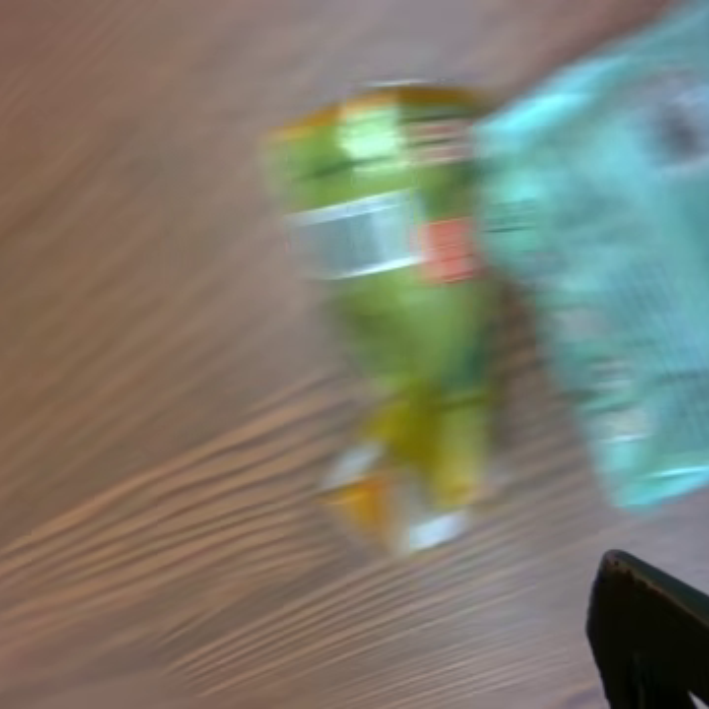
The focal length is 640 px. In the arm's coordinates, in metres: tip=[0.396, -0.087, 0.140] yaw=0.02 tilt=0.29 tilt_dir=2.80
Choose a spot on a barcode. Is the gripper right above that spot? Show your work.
Barcode: pixel (355, 235)
Spot straight below the gripper: (392, 320)
Offset right in the picture ≈ -0.006 m
Offset up in the picture ≈ 0.039 m
Picture right, in the arm's axes = (cos(yaw), sin(yaw)) = (cos(0.02), sin(0.02)) = (1.000, 0.020)
Picture up, in the arm's axes = (-sin(yaw), cos(yaw)) = (-0.020, 1.000)
Move = offset right × picture right + offset up × picture up = -0.006 × (1.000, 0.020) + 0.039 × (-0.020, 1.000) = (-0.007, 0.039) m
Target = tip + move = (0.396, -0.087) + (-0.007, 0.039) = (0.389, -0.048) m
Distance to move = √((-0.007)² + 0.039²) = 0.040 m
Lined up (within 0.02 m)? 0.040 ≥ 0.02, so no
